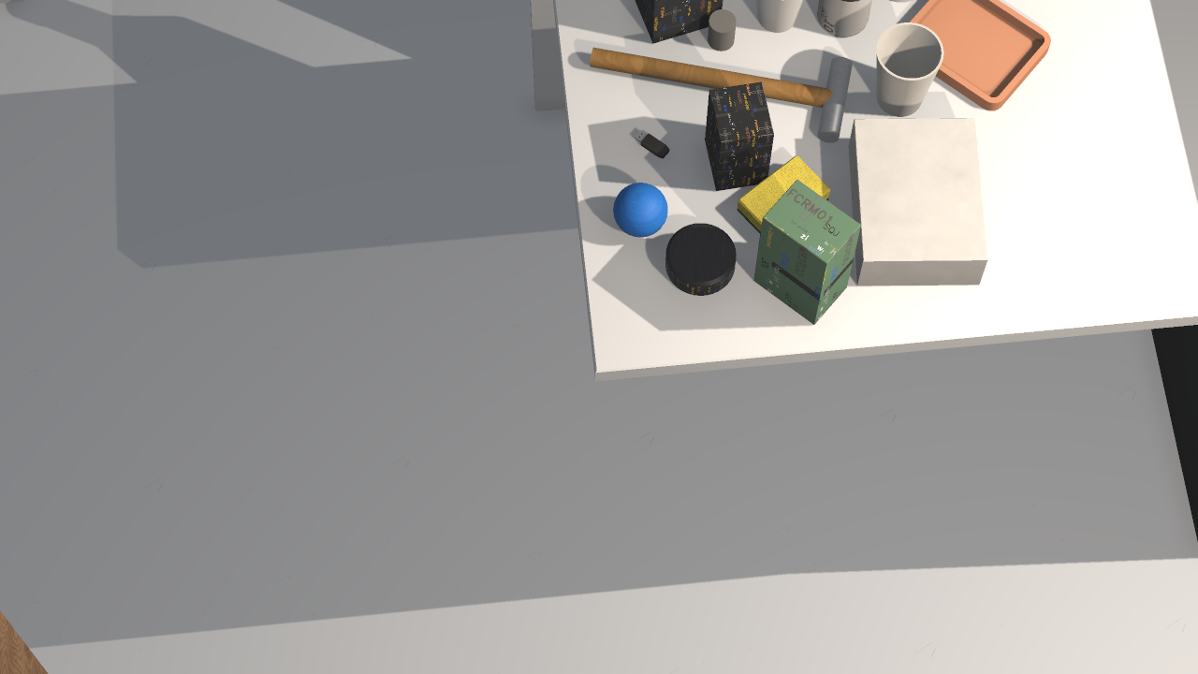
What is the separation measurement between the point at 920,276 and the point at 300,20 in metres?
1.639

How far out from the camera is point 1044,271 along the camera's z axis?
112.81 inches

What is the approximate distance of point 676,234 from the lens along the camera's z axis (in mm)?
2847

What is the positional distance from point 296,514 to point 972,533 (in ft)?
3.522

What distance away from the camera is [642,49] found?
117.85 inches

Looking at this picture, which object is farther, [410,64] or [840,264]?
[410,64]

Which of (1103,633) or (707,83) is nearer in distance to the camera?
(707,83)

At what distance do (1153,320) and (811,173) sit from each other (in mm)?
449

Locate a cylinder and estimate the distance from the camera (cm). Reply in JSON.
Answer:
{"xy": [722, 30], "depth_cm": 295.3}

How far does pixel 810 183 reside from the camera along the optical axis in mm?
2883

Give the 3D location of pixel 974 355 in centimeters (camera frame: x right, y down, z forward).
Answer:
(61.5, 3.0, 385.1)

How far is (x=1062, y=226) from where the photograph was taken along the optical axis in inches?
113.83

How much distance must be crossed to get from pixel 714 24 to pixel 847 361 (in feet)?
3.356

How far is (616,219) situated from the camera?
9.356ft

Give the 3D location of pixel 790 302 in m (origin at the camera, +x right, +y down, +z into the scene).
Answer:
(0.231, -0.041, 2.833)

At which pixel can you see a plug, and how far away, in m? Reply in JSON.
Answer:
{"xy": [652, 144], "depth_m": 2.925}

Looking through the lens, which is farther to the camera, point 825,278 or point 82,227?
point 82,227

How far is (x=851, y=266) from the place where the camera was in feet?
9.184

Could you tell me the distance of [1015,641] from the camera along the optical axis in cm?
365.2
